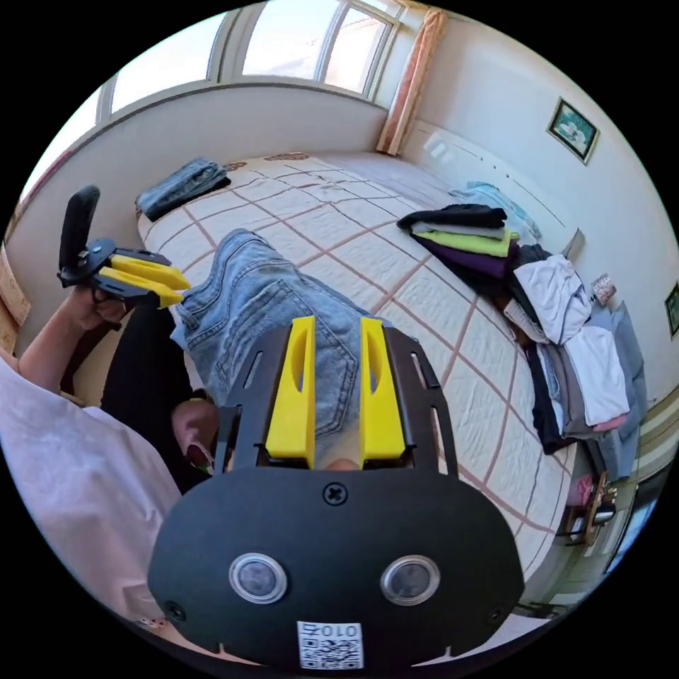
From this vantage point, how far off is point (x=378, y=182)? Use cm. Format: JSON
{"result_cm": 79.6}
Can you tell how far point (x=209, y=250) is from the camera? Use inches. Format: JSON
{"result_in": 14.7}
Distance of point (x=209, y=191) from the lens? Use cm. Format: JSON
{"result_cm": 51.9}
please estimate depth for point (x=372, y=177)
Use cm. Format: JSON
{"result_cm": 83.7}
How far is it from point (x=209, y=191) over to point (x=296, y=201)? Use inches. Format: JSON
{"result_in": 15.0}
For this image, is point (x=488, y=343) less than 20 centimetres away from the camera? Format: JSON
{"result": false}
